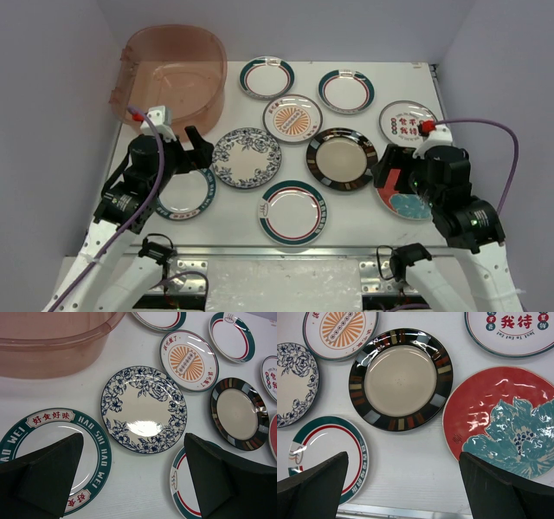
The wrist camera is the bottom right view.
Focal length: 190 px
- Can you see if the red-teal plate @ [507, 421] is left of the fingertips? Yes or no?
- No.
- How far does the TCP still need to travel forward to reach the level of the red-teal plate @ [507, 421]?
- 15.3 centimetres.
